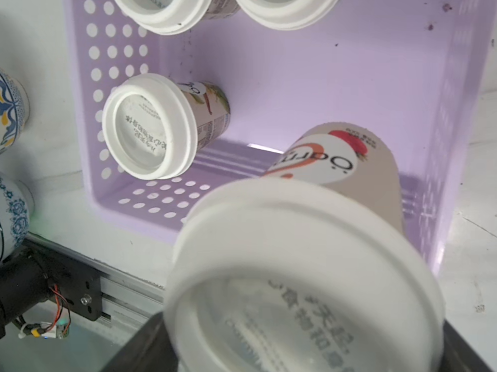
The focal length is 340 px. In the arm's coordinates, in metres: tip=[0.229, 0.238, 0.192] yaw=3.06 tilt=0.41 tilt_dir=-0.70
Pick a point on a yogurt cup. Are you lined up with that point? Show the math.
Yogurt cup: at (165, 119)
Spot straight below the gripper: (377, 157)
Gap right in the picture ≈ -0.124 m
Gap up in the picture ≈ 0.033 m
Picture right, in the arm's axes = (cos(yaw), sin(yaw)) = (cos(3.06), sin(3.06)) = (-0.997, 0.082)
Picture up, in the arm's axes = (-sin(yaw), cos(yaw)) = (-0.082, -0.997)
Move = gap right * picture right + gap up * picture up = -0.124 * (-0.997, 0.082) + 0.033 * (-0.082, -0.997) = (0.121, -0.043) m
New position = tip + move = (0.229, 0.238) + (0.121, -0.043) = (0.350, 0.195) m
Distance to move = sqrt(0.121^2 + (-0.043)^2) = 0.128 m
Lined up (within 0.02 m)? 0.128 >= 0.02, so no
